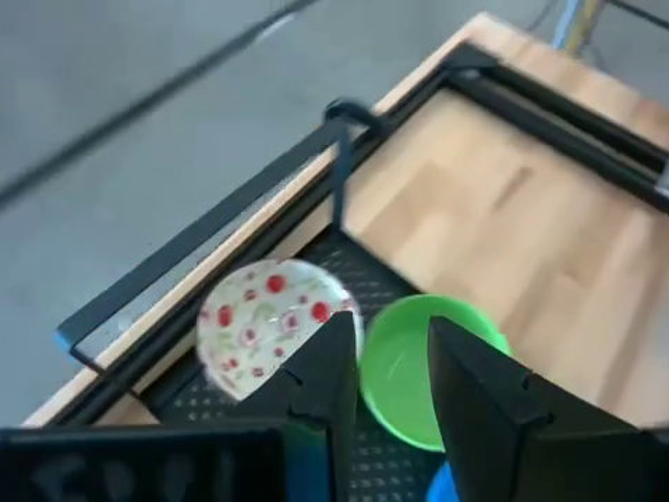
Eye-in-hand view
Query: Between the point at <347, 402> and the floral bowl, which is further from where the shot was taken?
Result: The floral bowl
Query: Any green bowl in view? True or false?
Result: True
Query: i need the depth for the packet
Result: No packet in view
